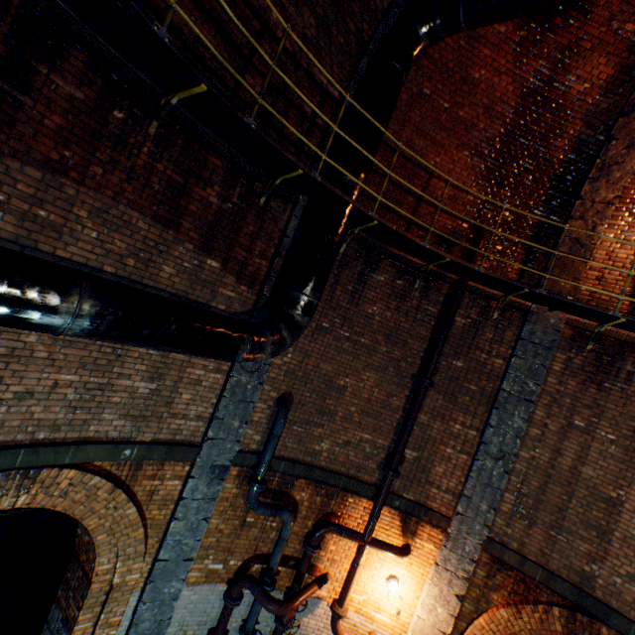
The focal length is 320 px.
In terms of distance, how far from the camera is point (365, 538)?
6.52m

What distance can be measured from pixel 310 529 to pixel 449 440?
11.7 ft

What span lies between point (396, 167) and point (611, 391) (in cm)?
620

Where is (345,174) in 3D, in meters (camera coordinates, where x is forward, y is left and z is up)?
(4.95, -0.44, 2.23)

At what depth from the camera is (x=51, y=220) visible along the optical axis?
12.1ft

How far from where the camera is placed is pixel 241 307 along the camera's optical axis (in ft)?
18.8

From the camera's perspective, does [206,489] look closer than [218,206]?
No

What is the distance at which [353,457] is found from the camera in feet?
22.7

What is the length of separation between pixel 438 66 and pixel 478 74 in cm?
86

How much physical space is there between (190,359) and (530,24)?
851 cm

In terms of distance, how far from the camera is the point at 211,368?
5.64 meters

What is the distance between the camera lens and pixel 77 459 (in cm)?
454

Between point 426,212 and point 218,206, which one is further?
point 426,212

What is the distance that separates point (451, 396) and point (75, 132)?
302 inches

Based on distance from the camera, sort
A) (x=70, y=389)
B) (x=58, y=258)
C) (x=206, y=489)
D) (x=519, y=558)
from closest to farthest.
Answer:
(x=58, y=258)
(x=70, y=389)
(x=206, y=489)
(x=519, y=558)

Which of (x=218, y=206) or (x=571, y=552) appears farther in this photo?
(x=571, y=552)

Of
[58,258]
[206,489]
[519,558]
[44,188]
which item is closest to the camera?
[44,188]

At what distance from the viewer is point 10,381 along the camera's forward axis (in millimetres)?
3820

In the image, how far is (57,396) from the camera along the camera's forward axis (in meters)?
4.24

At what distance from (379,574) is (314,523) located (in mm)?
1841

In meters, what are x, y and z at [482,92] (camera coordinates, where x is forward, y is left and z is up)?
(6.25, -3.25, 4.42)

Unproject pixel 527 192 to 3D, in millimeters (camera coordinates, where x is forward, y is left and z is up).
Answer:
(6781, -4482, 2660)

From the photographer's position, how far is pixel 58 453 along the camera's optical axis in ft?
14.2
